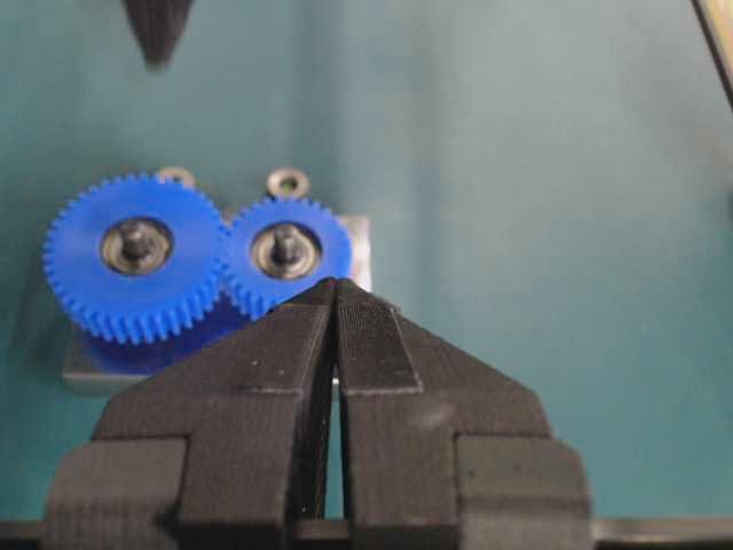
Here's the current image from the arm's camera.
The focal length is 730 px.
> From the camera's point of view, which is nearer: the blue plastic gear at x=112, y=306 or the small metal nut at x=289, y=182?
The blue plastic gear.
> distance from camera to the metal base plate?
14.0 inches.
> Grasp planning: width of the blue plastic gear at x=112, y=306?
3.2 inches.
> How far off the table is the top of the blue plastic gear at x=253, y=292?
2.7 inches.
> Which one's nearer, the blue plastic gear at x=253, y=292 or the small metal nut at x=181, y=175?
The blue plastic gear.
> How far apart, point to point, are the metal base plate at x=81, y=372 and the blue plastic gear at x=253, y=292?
3.8 inches.
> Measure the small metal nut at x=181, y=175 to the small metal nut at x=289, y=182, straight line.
2.6 inches.
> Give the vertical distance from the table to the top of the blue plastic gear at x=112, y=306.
2.7 inches.
